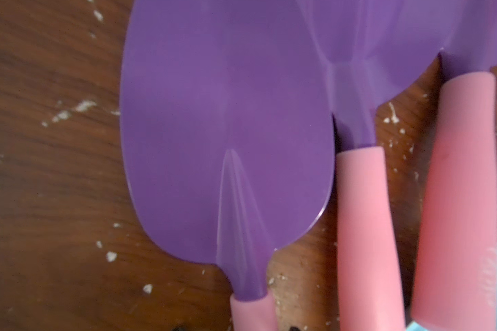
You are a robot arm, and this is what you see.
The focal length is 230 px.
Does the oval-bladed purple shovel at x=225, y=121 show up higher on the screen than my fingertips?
Yes.

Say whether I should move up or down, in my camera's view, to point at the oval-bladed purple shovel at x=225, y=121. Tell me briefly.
Shift up.

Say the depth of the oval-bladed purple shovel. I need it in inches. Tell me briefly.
3.3 inches.

